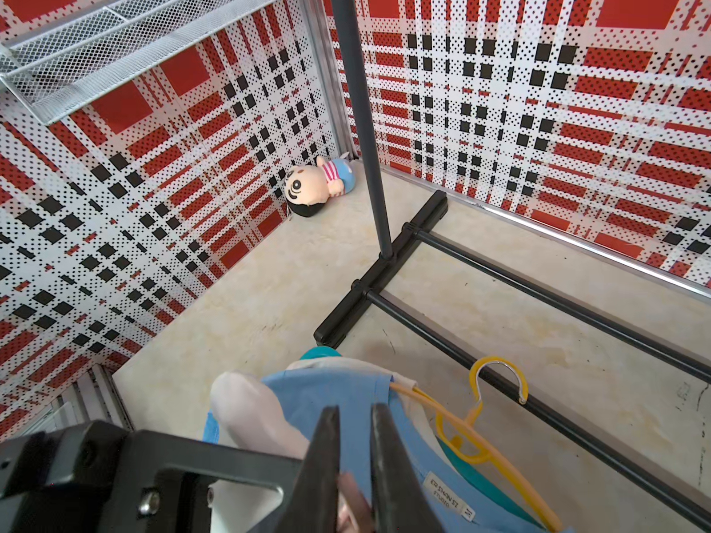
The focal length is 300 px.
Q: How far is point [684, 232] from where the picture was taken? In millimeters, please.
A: 470 mm
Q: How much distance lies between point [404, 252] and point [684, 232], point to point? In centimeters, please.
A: 43.4 cm
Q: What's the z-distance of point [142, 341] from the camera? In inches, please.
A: 25.4 in
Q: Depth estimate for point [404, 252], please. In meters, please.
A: 0.584 m
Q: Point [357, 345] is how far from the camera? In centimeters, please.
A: 51.7 cm
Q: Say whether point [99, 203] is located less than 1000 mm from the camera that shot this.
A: Yes
